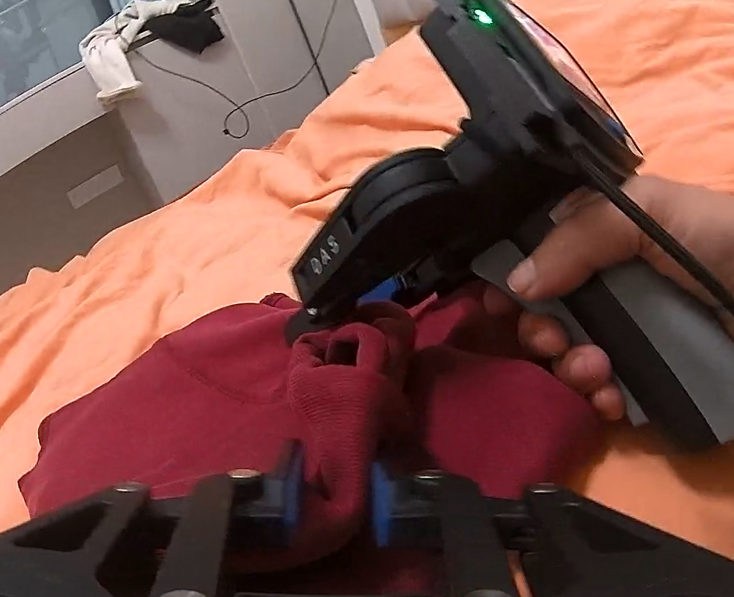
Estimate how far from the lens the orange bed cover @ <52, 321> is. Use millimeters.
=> 502 millimeters.
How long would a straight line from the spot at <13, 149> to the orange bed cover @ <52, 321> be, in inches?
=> 48.2 inches.
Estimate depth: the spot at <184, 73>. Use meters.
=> 1.543 meters.
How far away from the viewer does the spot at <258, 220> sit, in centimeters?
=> 53.5 centimeters.
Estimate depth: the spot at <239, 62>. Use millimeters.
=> 1638 millimeters.
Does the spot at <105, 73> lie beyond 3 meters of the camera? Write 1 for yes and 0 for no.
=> 0
